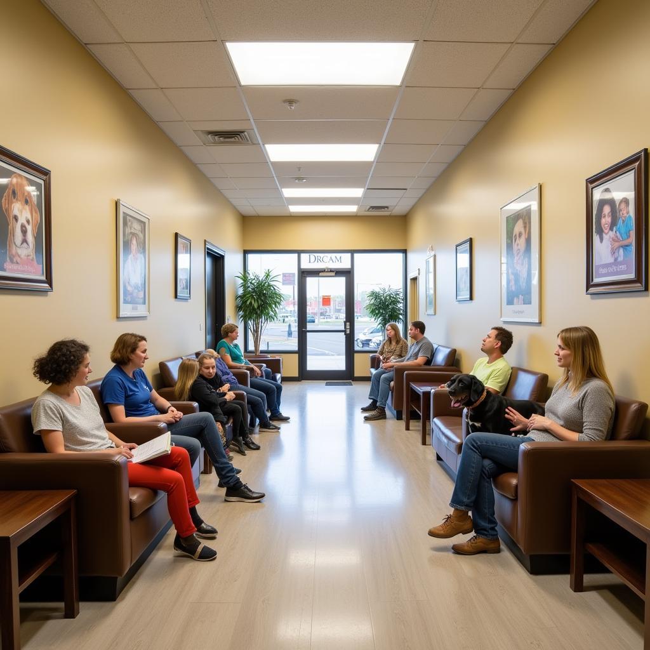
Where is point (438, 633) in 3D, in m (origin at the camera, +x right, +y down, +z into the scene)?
(0.46, 1.25, 2.08)

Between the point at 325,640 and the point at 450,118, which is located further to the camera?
the point at 450,118

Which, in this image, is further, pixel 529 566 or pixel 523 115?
pixel 523 115

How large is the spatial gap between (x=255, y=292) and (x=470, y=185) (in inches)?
173

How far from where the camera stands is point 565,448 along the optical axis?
2.46 meters

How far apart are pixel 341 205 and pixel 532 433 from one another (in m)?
6.62

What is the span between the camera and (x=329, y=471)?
4215mm

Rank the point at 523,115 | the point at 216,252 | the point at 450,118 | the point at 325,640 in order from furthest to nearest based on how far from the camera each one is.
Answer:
1. the point at 216,252
2. the point at 450,118
3. the point at 523,115
4. the point at 325,640

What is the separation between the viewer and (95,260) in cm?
362

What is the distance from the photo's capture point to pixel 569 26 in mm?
3199

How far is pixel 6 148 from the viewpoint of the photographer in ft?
8.44

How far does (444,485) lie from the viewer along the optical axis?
3893mm

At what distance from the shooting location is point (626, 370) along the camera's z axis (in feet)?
8.98

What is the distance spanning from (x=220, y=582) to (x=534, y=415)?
183 cm

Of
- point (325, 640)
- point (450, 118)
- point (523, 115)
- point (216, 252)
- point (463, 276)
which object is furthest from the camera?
point (216, 252)

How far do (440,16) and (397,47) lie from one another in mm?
452

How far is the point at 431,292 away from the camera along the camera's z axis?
25.1 feet

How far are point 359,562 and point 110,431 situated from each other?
1620mm

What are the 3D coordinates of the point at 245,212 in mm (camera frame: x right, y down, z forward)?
(-1457, -2049, 9422)

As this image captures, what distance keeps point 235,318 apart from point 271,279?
0.99 metres

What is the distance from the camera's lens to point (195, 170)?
6.31 m

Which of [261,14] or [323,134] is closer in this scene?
[261,14]

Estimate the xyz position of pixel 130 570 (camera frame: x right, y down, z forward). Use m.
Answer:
(-0.95, 1.20, 2.51)
